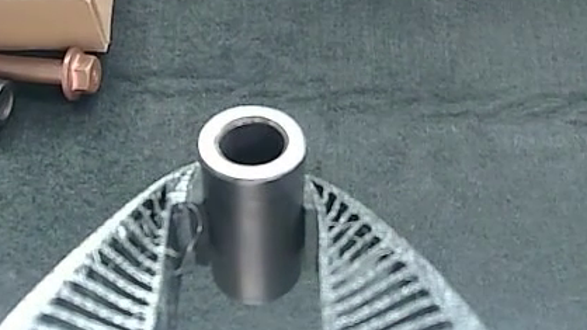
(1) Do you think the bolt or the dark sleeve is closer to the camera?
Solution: dark sleeve
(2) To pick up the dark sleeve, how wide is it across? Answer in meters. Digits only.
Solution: 0.019
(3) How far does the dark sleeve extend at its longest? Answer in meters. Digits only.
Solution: 0.040
